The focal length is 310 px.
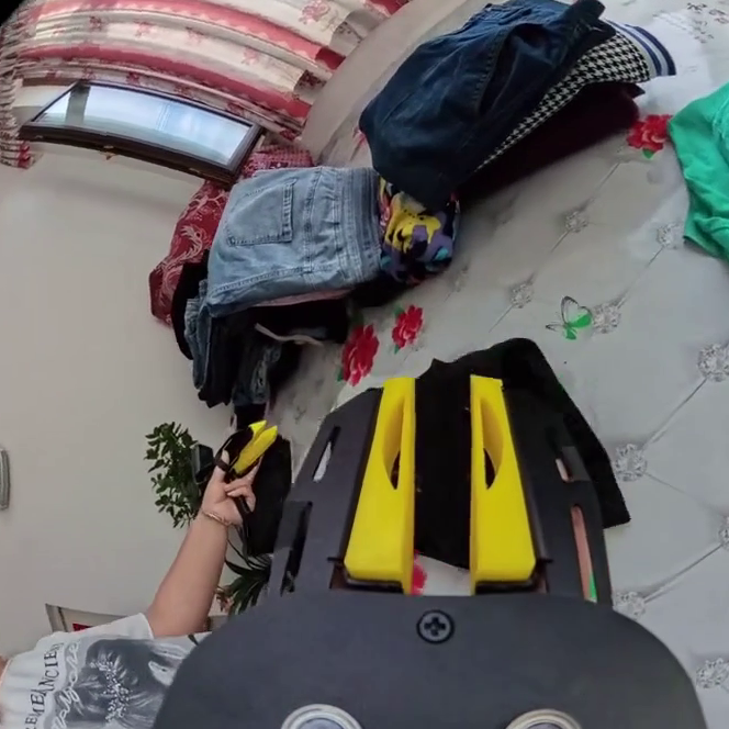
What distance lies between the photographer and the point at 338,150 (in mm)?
1390

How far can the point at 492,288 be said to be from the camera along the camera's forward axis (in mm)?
394

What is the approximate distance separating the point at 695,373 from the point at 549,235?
0.245m

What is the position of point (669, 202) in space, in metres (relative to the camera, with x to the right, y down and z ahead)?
(0.310, -0.185, 0.196)

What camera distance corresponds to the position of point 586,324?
0.266m

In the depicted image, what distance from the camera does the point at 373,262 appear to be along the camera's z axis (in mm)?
549

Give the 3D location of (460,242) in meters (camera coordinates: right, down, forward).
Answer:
(0.152, -0.204, 0.472)

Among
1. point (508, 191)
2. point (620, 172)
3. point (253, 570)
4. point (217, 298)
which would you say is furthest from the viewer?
point (253, 570)

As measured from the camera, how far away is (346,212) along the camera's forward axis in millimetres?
551

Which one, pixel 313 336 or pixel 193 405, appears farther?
pixel 193 405

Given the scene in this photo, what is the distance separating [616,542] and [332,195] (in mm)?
666

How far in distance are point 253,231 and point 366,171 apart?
0.245 m

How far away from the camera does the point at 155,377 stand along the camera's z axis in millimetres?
1536

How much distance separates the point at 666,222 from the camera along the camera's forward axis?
7.84 inches

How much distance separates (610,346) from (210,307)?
63.6 cm

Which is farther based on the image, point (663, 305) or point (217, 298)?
point (217, 298)

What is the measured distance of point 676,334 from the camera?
182 mm

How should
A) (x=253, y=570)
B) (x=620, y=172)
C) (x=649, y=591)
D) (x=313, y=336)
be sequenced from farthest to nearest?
1. (x=253, y=570)
2. (x=313, y=336)
3. (x=620, y=172)
4. (x=649, y=591)

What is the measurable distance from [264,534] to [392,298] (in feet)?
2.397

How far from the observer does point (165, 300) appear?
61.38 inches

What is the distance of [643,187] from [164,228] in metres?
2.287

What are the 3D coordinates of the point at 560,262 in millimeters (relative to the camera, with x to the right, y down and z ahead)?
(227, -126, 308)

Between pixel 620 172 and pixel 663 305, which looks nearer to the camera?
pixel 663 305
